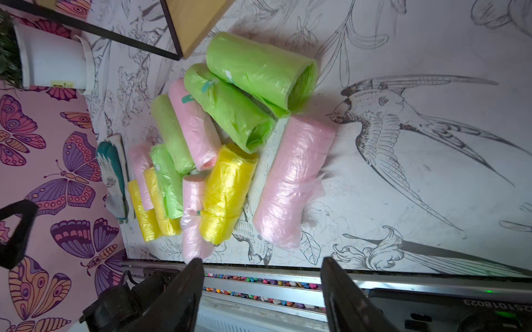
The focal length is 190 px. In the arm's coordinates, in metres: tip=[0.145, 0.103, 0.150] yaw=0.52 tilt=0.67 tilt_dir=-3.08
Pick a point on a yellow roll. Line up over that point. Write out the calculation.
Yellow roll: at (231, 174)
Spot straight below the gripper: (338, 188)
Offset right in the picture ≈ -0.127 m
Offset up in the picture ≈ 0.006 m
Picture right, in the arm's axes = (cos(yaw), sin(yaw)) = (cos(0.52), sin(0.52)) = (0.868, 0.497)
Picture up, in the arm's axes = (-sin(yaw), cos(yaw)) = (-0.497, 0.868)
Move = offset right · picture right + offset up · picture up = -0.127 · (0.868, 0.497) + 0.006 · (-0.497, 0.868) = (-0.113, -0.058) m
Goal = tip + move = (0.145, 0.103) + (-0.113, -0.058) = (0.032, 0.045) m
Length of the move = √((-0.113)² + (-0.058)²) = 0.127 m
Lined up to begin with (within 0.02 m)? 0.127 ≥ 0.02, so no
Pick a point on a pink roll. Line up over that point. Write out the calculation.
Pink roll: at (292, 184)
Spot straight below the gripper: (338, 188)
Offset right in the picture ≈ -0.037 m
Offset up in the picture ≈ 0.008 m
Picture right, in the arm's axes = (cos(yaw), sin(yaw)) = (cos(0.52), sin(0.52)) = (0.868, 0.497)
Picture up, in the arm's axes = (-sin(yaw), cos(yaw)) = (-0.497, 0.868)
Move = offset right · picture right + offset up · picture up = -0.037 · (0.868, 0.497) + 0.008 · (-0.497, 0.868) = (-0.036, -0.011) m
Goal = tip + move = (0.145, 0.103) + (-0.036, -0.011) = (0.109, 0.092) m
Length of the move = √((-0.036)² + (-0.011)²) = 0.038 m
Lined up to begin with (within 0.02 m)? 0.038 ≥ 0.02, so no
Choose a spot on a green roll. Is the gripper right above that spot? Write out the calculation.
Green roll: at (272, 73)
Spot straight below the gripper: (338, 188)
Offset right in the picture ≈ -0.060 m
Offset up in the picture ≈ 0.116 m
Picture right, in the arm's axes = (cos(yaw), sin(yaw)) = (cos(0.52), sin(0.52)) = (0.868, 0.497)
Picture up, in the arm's axes = (-sin(yaw), cos(yaw)) = (-0.497, 0.868)
Move = offset right · picture right + offset up · picture up = -0.060 · (0.868, 0.497) + 0.116 · (-0.497, 0.868) = (-0.110, 0.071) m
Goal = tip + move = (0.145, 0.103) + (-0.110, 0.071) = (0.035, 0.174) m
Length of the move = √((-0.110)² + 0.071²) = 0.131 m
Lined up (within 0.02 m)? 0.131 ≥ 0.02, so no
